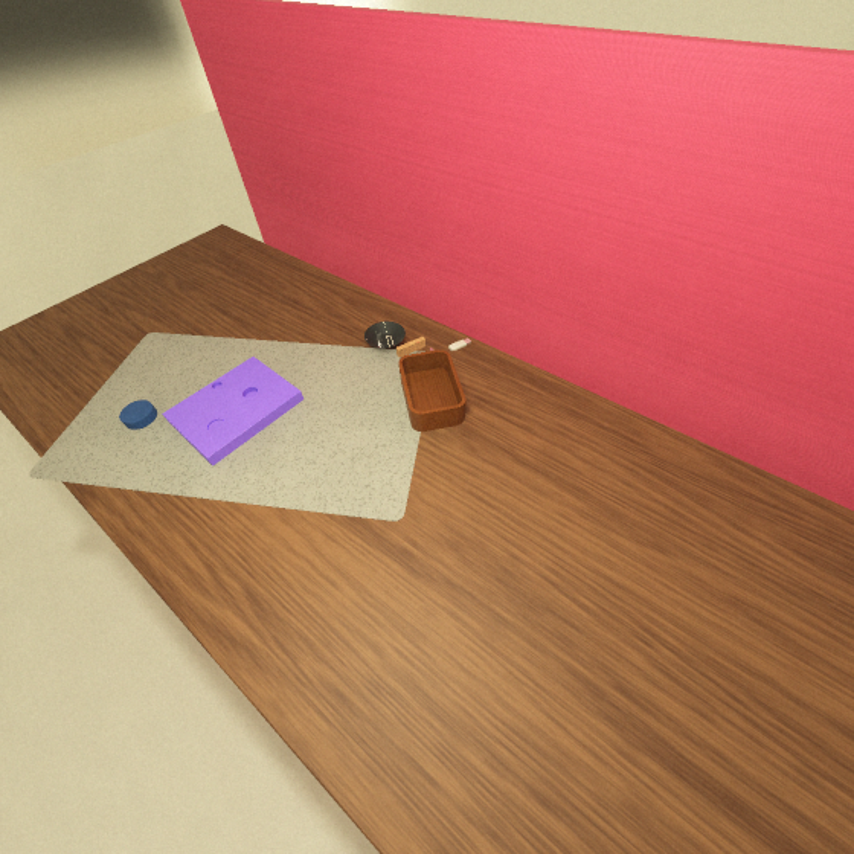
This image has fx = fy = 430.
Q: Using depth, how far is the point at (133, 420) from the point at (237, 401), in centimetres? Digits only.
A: 17.3
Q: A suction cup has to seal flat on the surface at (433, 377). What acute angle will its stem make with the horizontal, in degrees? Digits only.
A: 89
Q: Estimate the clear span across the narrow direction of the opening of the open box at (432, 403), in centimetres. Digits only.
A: 8.0
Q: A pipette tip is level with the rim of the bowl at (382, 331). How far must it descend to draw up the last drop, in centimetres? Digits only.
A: 1.6
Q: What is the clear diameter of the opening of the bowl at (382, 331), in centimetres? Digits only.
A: 7.8
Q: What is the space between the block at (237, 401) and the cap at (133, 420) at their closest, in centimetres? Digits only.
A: 2.6
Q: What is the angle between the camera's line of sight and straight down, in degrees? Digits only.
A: 39
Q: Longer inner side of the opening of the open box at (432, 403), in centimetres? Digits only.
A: 12.9
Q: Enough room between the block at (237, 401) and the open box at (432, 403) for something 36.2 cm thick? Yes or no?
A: No
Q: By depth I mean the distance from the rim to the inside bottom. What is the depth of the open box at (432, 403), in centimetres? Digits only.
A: 3.9
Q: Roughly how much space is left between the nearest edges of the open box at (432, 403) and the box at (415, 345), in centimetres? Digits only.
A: 4.6
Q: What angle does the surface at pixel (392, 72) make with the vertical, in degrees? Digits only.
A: 0
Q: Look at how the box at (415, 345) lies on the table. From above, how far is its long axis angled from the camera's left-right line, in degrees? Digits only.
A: 31
